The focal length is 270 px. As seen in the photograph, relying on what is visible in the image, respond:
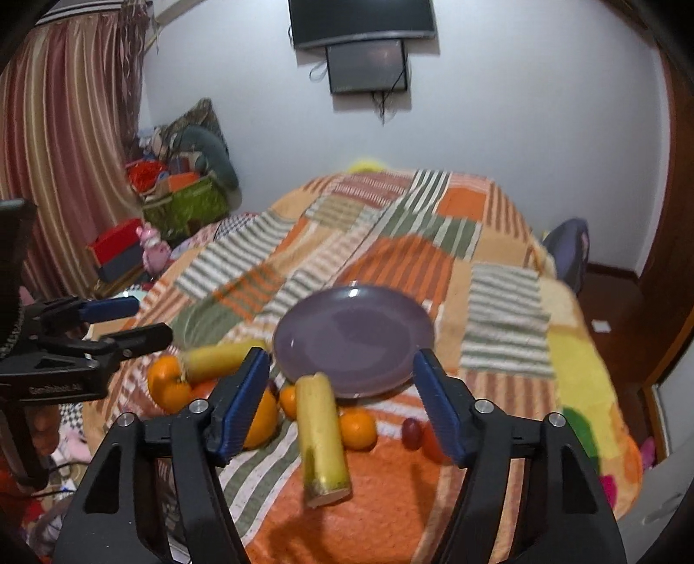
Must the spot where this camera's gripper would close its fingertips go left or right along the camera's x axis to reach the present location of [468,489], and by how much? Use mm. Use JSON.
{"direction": "right", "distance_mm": 29}

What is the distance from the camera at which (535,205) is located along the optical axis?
1171 millimetres

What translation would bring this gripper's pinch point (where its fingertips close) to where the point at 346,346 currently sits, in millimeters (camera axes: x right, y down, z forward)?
(8, 33, 183)

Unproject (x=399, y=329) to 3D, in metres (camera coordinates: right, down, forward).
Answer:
(0.073, 0.052, 0.319)

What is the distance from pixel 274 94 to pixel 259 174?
529 millimetres

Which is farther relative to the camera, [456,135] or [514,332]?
[456,135]

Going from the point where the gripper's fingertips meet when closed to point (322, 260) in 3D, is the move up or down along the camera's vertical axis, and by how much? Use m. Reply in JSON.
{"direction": "up", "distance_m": 0.082}

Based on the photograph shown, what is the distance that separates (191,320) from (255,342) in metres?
0.14

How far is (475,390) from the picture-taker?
0.24m

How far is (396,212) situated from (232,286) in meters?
0.39

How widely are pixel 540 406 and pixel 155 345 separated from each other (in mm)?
347

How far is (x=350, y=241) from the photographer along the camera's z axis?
50.1 centimetres

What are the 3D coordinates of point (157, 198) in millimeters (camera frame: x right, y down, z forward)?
(-1098, -534, 1287)

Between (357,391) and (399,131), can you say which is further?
(399,131)

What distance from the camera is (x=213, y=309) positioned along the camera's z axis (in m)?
0.38

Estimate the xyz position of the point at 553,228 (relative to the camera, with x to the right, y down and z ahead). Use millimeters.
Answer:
(1280, -349, 1198)

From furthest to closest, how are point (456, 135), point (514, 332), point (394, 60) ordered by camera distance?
1. point (456, 135)
2. point (394, 60)
3. point (514, 332)

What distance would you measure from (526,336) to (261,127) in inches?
64.42

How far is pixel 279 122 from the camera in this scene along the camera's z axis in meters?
1.32

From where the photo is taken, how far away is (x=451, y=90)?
0.97 m

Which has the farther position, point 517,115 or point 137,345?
point 517,115

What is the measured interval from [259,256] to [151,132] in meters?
1.78

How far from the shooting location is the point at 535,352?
26.7 centimetres

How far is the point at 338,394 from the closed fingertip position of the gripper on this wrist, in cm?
13.0

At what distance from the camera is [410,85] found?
1.02 metres

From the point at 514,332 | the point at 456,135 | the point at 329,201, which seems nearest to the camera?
the point at 514,332

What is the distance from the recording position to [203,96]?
1.27 m
